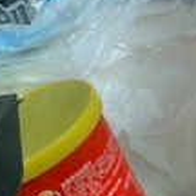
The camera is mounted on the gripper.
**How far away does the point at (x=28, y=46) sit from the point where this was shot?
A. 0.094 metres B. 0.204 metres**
B.

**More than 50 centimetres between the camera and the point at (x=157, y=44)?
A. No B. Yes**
A.

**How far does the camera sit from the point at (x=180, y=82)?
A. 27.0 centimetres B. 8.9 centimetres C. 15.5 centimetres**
A.

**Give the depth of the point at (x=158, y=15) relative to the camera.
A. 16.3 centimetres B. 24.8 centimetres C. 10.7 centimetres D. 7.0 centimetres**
B.

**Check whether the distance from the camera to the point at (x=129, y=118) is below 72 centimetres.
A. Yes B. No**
A.

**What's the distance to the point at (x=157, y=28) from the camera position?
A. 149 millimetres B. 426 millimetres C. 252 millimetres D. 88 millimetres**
C.

